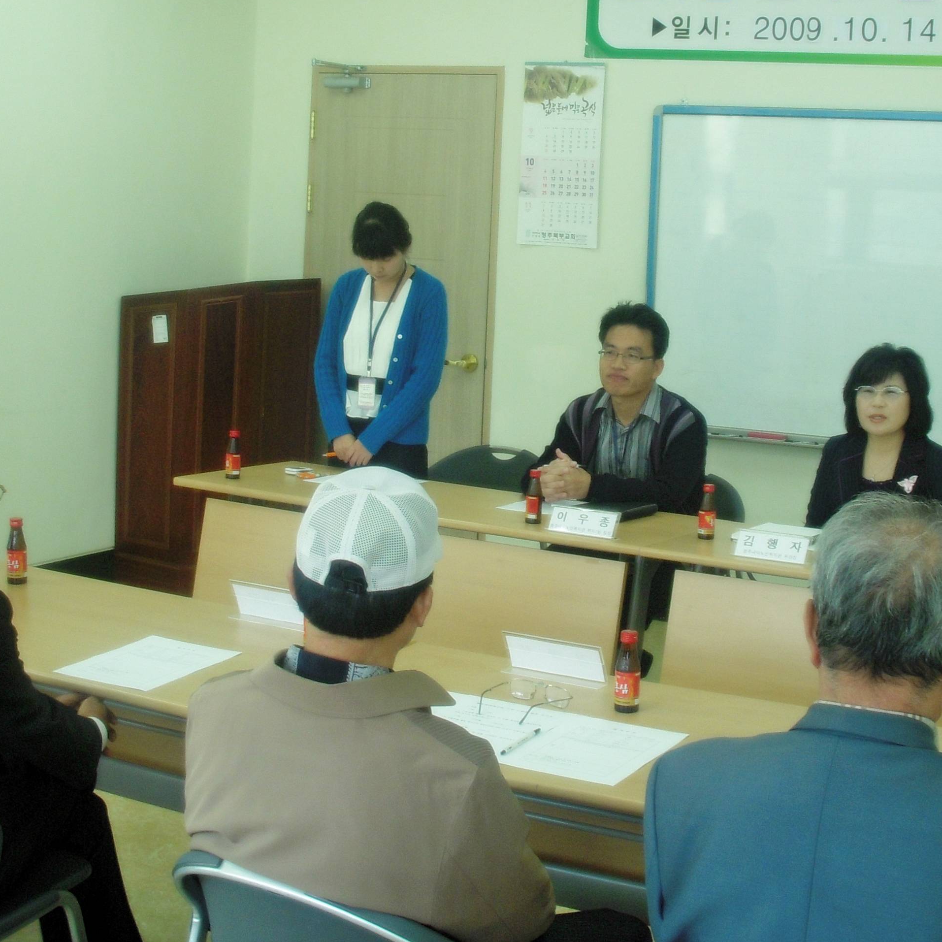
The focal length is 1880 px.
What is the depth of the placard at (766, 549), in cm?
464.0
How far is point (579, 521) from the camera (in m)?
4.913
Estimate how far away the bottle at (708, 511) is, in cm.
484.6
